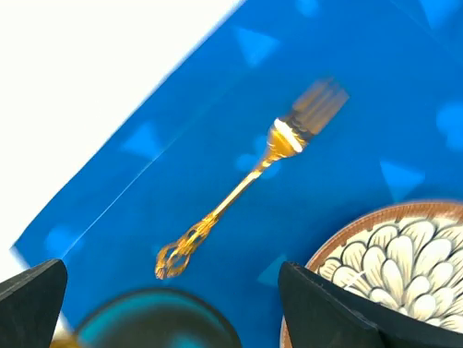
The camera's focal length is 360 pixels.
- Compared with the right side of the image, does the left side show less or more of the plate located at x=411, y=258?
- less
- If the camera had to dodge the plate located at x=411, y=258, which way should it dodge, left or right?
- left
